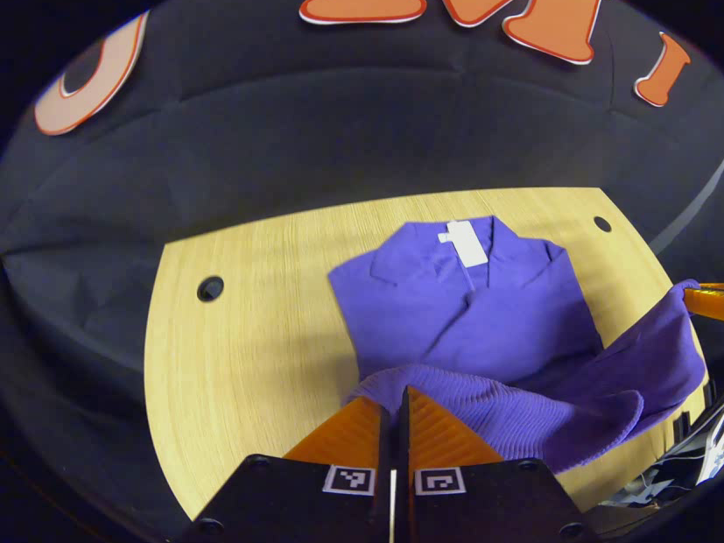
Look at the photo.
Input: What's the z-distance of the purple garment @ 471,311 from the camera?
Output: 395 millimetres
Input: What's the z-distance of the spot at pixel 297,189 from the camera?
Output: 447 millimetres
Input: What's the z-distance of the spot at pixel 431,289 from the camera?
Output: 427 millimetres
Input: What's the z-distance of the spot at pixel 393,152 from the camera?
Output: 396 millimetres
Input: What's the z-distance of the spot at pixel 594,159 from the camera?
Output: 397 millimetres
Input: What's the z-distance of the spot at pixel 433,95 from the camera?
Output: 290 millimetres
